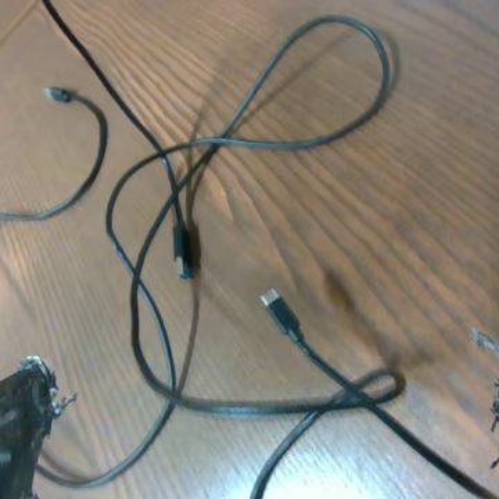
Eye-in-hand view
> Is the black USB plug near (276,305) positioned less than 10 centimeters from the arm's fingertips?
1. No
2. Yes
1
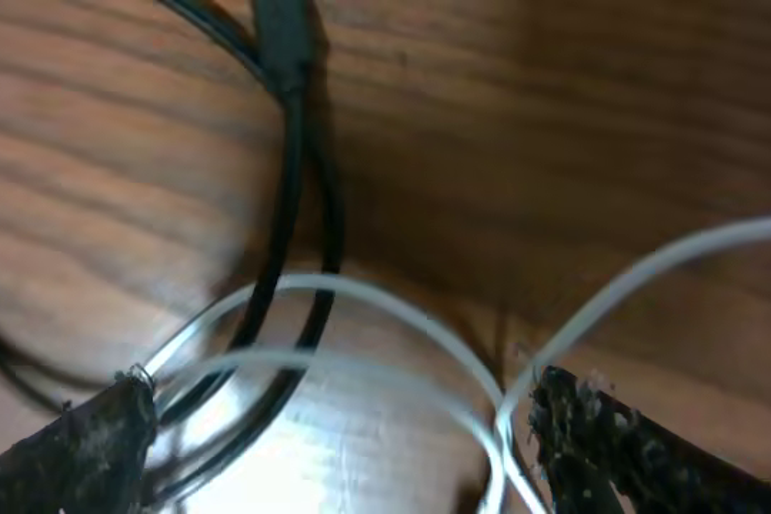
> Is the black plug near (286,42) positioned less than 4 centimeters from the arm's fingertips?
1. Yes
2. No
2
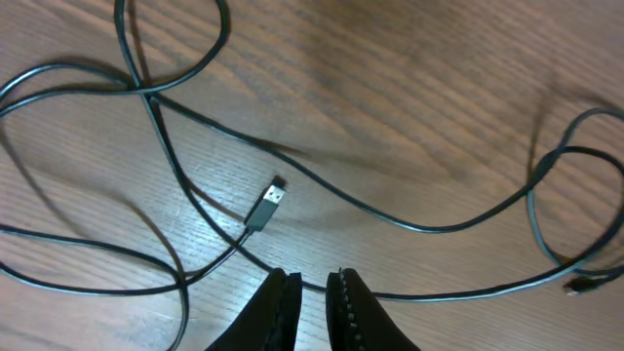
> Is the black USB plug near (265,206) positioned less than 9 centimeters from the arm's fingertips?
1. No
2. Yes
1
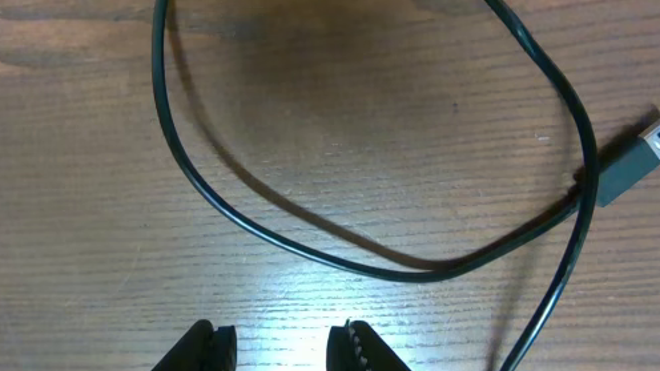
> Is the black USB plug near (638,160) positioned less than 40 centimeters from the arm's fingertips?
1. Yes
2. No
1
